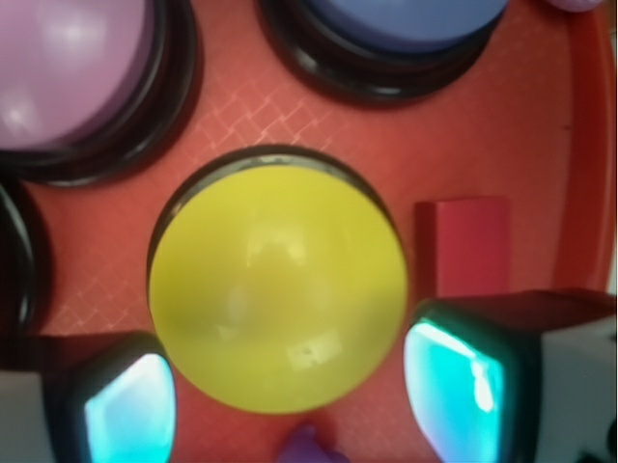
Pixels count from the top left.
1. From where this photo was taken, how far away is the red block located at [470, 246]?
About 10.8 centimeters
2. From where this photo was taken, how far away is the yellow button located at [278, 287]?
About 8.2 centimeters
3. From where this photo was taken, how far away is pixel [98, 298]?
About 11.6 centimeters
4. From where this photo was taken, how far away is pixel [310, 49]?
About 9.7 centimeters
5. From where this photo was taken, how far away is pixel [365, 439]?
About 13.2 centimeters
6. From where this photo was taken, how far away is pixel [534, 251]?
About 12.8 centimeters
